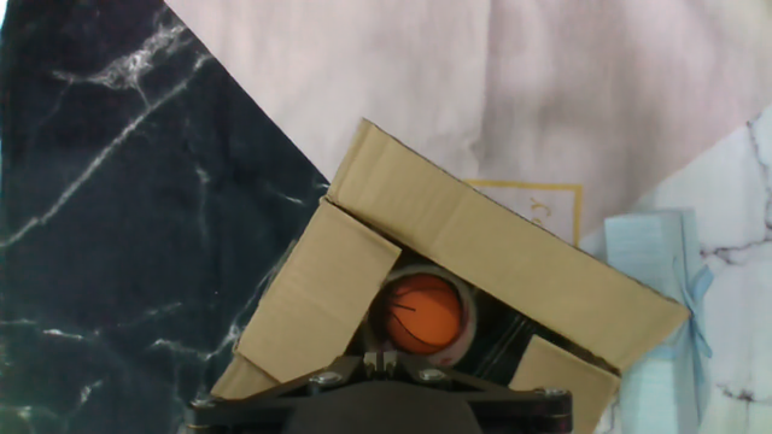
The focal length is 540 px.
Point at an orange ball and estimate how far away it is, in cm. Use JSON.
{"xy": [425, 305], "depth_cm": 40.4}
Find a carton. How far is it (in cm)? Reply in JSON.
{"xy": [398, 206], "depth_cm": 31.1}
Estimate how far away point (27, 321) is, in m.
0.473
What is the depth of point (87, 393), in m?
0.472
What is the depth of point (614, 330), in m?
0.305
